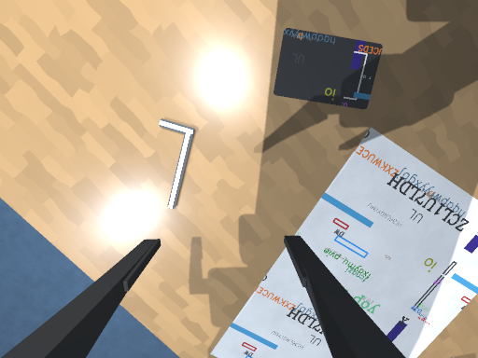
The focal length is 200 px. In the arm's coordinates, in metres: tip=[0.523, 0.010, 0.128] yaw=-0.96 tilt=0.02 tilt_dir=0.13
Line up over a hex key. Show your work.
Hex key: at (181, 158)
Where the gripper would land: (229, 193)
Gap right in the image ≈ -0.042 m
Gap up in the image ≈ 0.036 m
Image right, in the arm's axes = (cos(yaw), sin(yaw)) = (cos(-0.96), sin(-0.96)) = (0.574, -0.819)
Image up, in the arm's axes = (-sin(yaw), cos(yaw)) = (0.819, 0.574)
Move = gap right × image right + gap up × image up = -0.042 × (0.574, -0.819) + 0.036 × (0.819, 0.574) = (0.005, 0.055) m
New position = tip + move = (0.523, 0.010) + (0.005, 0.055) = (0.528, 0.065) m
Distance to move = √(0.005² + 0.055²) = 0.055 m
Lined up before the move (within 0.02 m)? 0.055 ≥ 0.02, so no
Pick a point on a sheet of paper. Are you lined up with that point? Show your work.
Sheet of paper: at (377, 255)
Where the gripper would land: (229, 193)
Gap right in the image ≈ 0.153 m
Gap up in the image ≈ -0.071 m
Image right, in the arm's axes = (cos(yaw), sin(yaw)) = (cos(-0.96), sin(-0.96)) = (0.574, -0.819)
Image up, in the arm's axes = (-sin(yaw), cos(yaw)) = (0.819, 0.574)
Move = gap right × image right + gap up × image up = 0.153 × (0.574, -0.819) + (-0.071) × (0.819, 0.574) = (0.030, -0.166) m
New position = tip + move = (0.523, 0.010) + (0.030, -0.166) = (0.553, -0.156) m
Distance to move = √(0.030² + (-0.166)²) = 0.169 m
Lined up (within 0.02 m)? 0.169 ≥ 0.02, so no
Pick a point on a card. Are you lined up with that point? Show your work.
Card: at (327, 68)
Where the gripper would land: (229, 193)
Gap right in the image ≈ 0.088 m
Gap up in the image ≈ 0.110 m
Image right, in the arm's axes = (cos(yaw), sin(yaw)) = (cos(-0.96), sin(-0.96)) = (0.574, -0.819)
Image up, in the arm's axes = (-sin(yaw), cos(yaw)) = (0.819, 0.574)
Move = gap right × image right + gap up × image up = 0.088 × (0.574, -0.819) + 0.110 × (0.819, 0.574) = (0.141, -0.009) m
New position = tip + move = (0.523, 0.010) + (0.141, -0.009) = (0.664, 0.001) m
Distance to move = √(0.141² + (-0.009)²) = 0.141 m
Lined up (within 0.02 m)? 0.141 ≥ 0.02, so no
